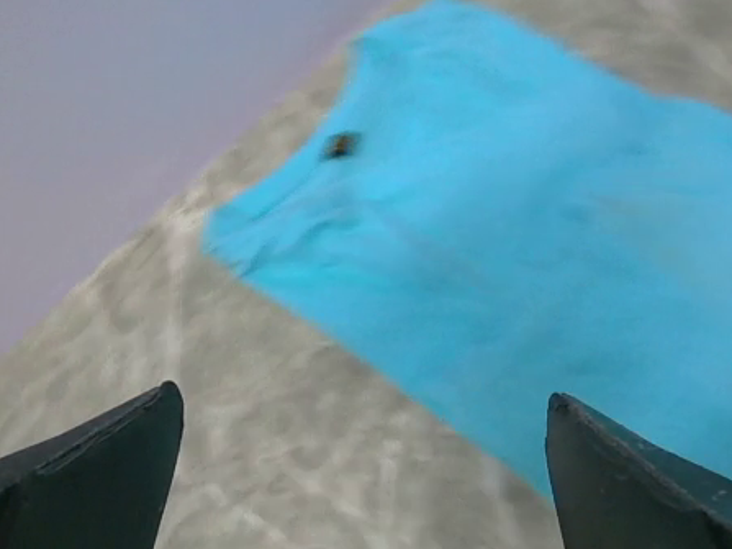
> Is the teal cloth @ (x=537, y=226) on the gripper's right or left side? Answer in a sentence.
The teal cloth is positioned to the gripper's right.
> Tell me how far into the scene the teal cloth sits, measured from the camera. No need to be exact. Answer in a sentence.
The teal cloth appears at a camera distance of 369 mm.
